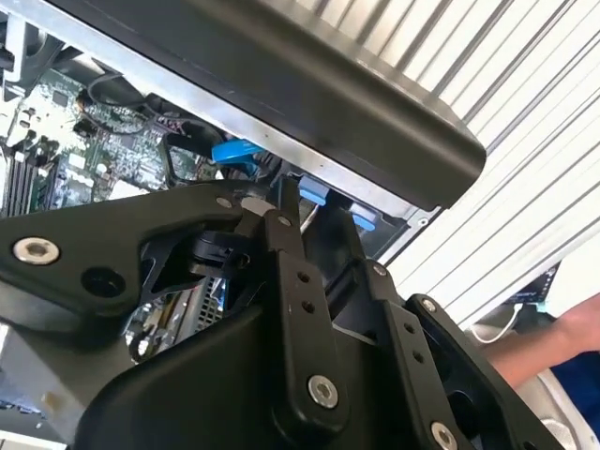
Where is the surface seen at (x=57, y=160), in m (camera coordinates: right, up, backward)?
(-0.226, 0.059, -0.344)

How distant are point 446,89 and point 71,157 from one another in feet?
1.119

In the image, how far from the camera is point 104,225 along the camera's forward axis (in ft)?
0.266

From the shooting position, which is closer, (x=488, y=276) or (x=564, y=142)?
(x=564, y=142)

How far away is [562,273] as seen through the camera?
56.9 centimetres

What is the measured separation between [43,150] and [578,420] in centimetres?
87.7

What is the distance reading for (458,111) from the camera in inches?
12.73

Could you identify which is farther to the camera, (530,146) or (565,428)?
(565,428)

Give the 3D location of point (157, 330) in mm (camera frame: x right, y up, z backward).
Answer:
(-168, -127, -438)

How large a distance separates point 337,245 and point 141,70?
0.104m

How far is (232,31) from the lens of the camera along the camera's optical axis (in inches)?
5.46

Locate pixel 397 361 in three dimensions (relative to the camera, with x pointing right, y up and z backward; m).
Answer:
(0.022, -0.031, -0.083)

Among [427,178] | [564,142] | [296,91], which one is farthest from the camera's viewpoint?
[564,142]

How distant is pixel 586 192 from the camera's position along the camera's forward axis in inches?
14.39

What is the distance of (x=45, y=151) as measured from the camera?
33.8 centimetres

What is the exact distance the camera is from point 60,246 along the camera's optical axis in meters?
0.070

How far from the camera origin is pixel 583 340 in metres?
0.613

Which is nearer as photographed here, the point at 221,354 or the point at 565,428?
the point at 221,354

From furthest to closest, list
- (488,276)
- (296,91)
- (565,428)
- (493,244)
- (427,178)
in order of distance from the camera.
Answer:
(565,428) → (488,276) → (493,244) → (427,178) → (296,91)

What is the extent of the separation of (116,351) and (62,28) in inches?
5.19

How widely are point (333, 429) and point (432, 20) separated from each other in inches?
12.00

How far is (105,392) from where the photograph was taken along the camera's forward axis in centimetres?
5.7

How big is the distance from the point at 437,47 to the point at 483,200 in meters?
0.164
